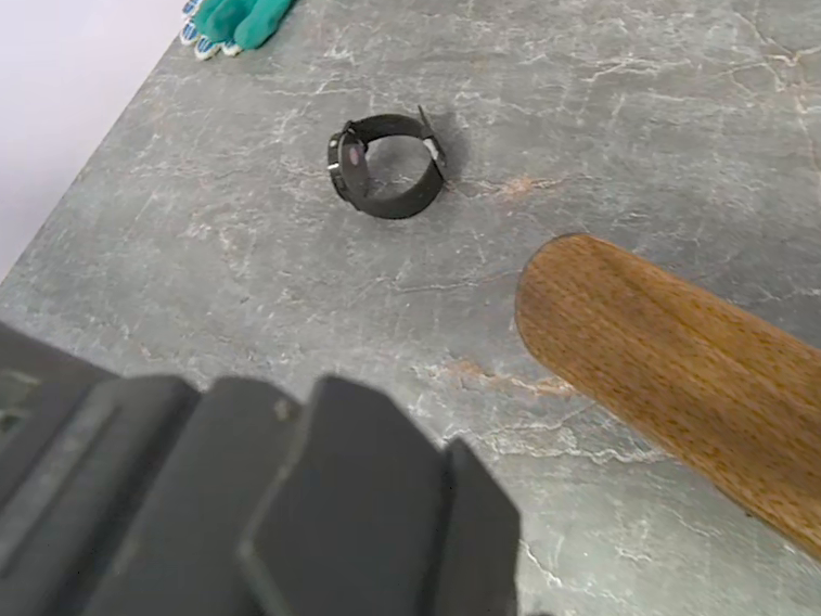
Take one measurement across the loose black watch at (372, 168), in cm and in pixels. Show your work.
Physical span ≈ 6.7 cm
Edges: (329, 174), (442, 159)
Apparent span = √((442 - 329)² + (174 - 159)²) = 114 px
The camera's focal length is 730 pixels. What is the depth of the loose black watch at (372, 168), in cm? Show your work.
Distance from the camera = focal length · physical span / apparent span = 730 · 6.7 / 114 = 42.9 cm
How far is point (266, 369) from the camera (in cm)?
42.6
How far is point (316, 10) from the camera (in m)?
0.565
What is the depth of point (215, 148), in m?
0.544
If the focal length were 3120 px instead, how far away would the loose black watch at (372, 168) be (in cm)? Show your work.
Distance from the camera = focal length · physical span / apparent span = 3120 · 6.7 / 114 = 183.4 cm
